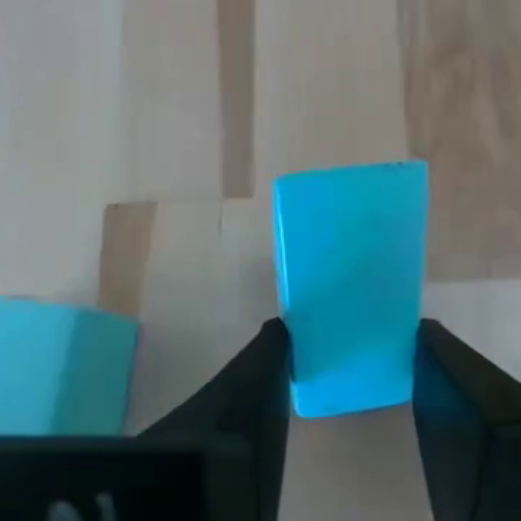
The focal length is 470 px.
Compared to 1.4 centimeters, is the light cyan block @ <350, 210> wider? Yes.
